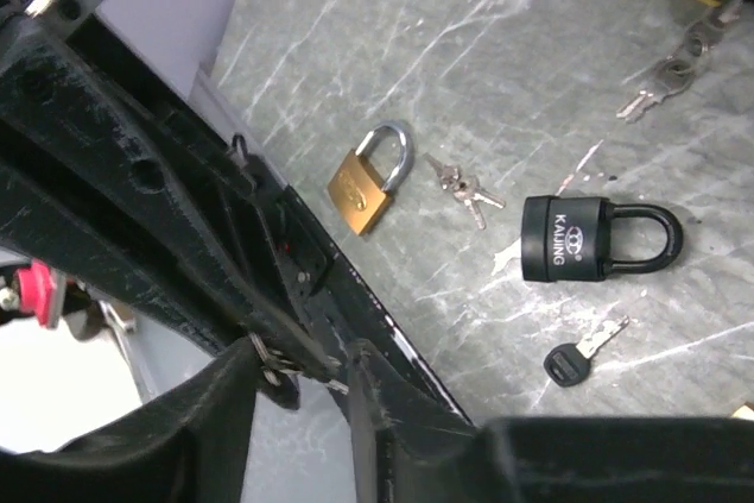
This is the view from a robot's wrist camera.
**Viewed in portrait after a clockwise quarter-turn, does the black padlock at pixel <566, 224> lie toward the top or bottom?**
Bottom

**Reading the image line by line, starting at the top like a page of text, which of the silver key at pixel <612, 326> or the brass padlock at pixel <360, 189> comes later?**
The silver key

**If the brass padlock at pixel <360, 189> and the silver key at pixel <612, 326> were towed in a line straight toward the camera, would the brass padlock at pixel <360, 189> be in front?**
No

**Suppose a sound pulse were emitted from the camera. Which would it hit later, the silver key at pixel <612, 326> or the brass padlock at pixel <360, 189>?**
The brass padlock

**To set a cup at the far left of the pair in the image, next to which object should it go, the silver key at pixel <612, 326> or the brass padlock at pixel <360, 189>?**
The brass padlock

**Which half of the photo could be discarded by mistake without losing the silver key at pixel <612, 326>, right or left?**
Left

